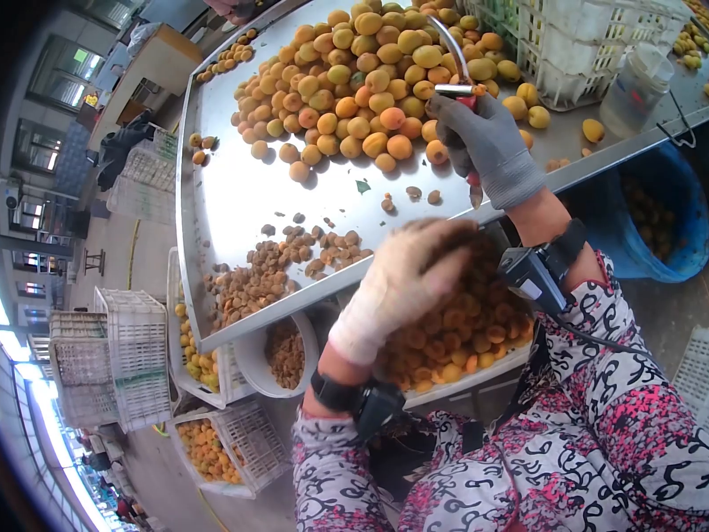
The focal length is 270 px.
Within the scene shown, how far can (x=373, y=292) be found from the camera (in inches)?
9.28

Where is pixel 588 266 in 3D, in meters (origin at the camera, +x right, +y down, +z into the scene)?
(0.204, 0.000, 0.172)

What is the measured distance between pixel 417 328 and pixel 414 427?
7.25 inches

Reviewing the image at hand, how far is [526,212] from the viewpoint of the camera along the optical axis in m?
0.20

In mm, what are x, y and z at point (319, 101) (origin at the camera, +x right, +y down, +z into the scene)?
(-70, -291, 418)

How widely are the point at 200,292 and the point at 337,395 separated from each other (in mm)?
458

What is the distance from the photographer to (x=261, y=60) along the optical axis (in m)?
0.66

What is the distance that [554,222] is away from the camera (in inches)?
6.94

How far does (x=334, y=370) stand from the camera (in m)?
0.25

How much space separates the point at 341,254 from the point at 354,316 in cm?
19.5

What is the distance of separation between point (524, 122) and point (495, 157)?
281mm

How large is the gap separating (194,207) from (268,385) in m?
0.52

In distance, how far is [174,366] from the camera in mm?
816

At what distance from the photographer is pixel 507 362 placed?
0.41 m

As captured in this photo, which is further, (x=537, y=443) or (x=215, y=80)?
(x=215, y=80)

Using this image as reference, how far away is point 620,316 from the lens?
158mm

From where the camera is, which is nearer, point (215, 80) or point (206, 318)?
point (206, 318)

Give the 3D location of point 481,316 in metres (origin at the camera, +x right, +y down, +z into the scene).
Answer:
(0.230, 0.094, 0.453)

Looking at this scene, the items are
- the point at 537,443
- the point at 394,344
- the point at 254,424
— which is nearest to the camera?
the point at 537,443

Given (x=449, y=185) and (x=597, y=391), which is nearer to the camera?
(x=597, y=391)

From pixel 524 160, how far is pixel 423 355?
429mm

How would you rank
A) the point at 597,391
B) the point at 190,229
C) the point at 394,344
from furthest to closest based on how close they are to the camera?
the point at 190,229 → the point at 394,344 → the point at 597,391

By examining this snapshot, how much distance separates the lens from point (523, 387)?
1.002 ft
